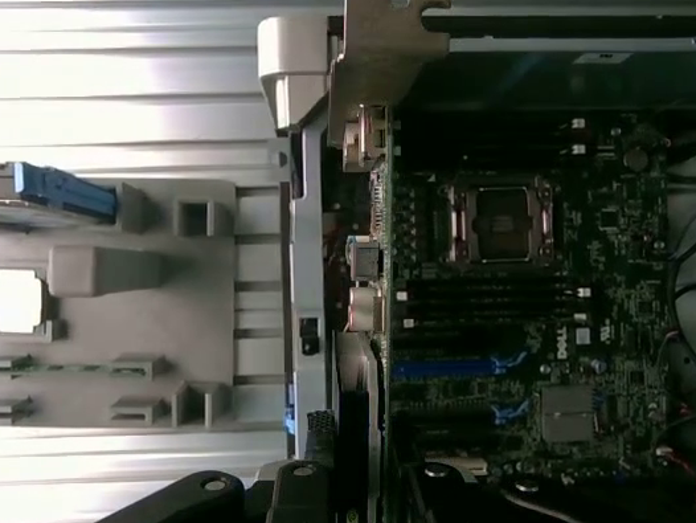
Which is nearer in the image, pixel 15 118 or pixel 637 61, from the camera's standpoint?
pixel 637 61

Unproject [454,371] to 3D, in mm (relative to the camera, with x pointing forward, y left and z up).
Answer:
(427, -87, -90)

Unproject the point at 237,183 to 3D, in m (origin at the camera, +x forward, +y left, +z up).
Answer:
(0.440, 0.094, 0.066)

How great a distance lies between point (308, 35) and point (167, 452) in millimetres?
349

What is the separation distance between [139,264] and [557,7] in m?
0.407

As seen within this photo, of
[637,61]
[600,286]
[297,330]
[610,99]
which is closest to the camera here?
[297,330]

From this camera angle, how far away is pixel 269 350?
0.439 meters

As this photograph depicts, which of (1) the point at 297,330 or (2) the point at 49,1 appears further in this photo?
(2) the point at 49,1

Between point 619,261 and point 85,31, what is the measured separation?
1.613 feet

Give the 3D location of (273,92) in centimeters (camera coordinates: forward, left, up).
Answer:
(29.8, 4.3, 9.7)

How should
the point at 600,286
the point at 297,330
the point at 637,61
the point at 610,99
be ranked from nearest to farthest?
the point at 297,330, the point at 637,61, the point at 610,99, the point at 600,286

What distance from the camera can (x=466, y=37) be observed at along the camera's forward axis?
282 mm

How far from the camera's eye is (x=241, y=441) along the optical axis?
17.22 inches

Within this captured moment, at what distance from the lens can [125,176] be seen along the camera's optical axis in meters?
0.437

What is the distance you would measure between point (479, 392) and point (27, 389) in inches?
14.84

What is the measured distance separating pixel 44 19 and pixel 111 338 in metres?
0.278

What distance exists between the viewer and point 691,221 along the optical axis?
0.448m

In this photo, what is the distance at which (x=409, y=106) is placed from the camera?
1.377 ft

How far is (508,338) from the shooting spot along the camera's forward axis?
1.414 feet

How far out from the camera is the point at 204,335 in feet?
1.421

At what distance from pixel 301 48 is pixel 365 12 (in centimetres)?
16.9

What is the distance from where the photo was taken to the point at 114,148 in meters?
0.437
